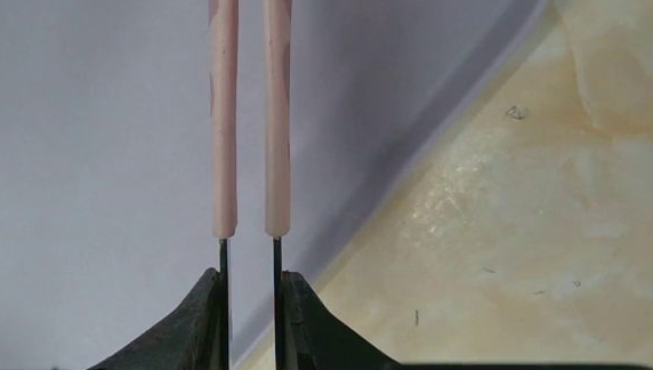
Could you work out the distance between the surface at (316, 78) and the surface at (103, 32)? Approx. 7 cm.
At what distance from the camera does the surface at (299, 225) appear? Approx. 18 cm.
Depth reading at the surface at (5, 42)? Approx. 17 cm.
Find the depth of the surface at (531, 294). Approx. 18 cm.
